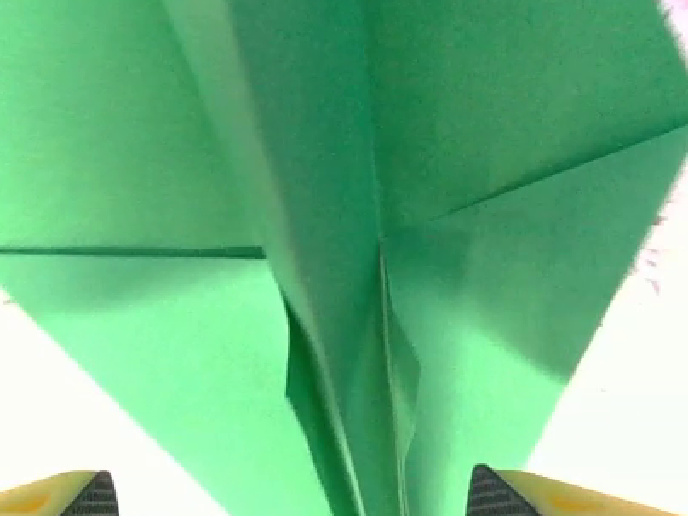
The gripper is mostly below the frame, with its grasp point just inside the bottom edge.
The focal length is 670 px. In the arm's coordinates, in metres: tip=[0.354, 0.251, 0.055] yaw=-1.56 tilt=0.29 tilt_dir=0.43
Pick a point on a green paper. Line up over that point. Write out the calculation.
Green paper: at (334, 113)
Spot straight below the gripper: (314, 411)
Gap right in the image ≈ 0.004 m
Gap up in the image ≈ 0.054 m
Image right, in the arm's axes = (cos(yaw), sin(yaw)) = (cos(-1.56), sin(-1.56)) = (0.011, -1.000)
Image up, in the arm's axes = (-sin(yaw), cos(yaw)) = (1.000, 0.011)
Move = gap right × image right + gap up × image up = 0.004 × (0.011, -1.000) + 0.054 × (1.000, 0.011) = (0.054, -0.003) m
Target = tip + move = (0.354, 0.251) + (0.054, -0.003) = (0.408, 0.248) m
Distance to move = √(0.054² + (-0.003)²) = 0.054 m
Lined up before the move (within 0.02 m)? 0.054 ≥ 0.02, so no
